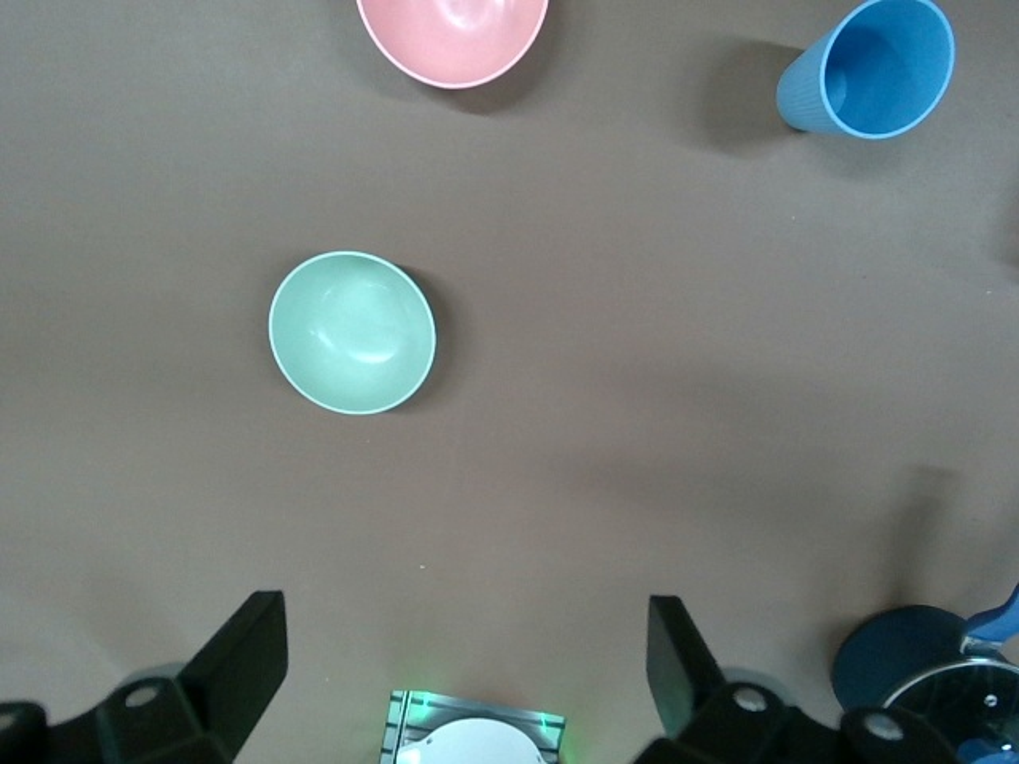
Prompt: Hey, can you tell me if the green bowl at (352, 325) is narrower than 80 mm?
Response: No.

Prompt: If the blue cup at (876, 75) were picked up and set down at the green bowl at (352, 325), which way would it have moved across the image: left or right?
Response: Left.

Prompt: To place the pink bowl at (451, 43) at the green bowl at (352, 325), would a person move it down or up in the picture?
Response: Down.

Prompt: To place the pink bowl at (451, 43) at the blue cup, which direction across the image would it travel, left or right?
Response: Right.

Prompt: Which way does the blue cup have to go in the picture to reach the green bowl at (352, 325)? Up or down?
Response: Down.

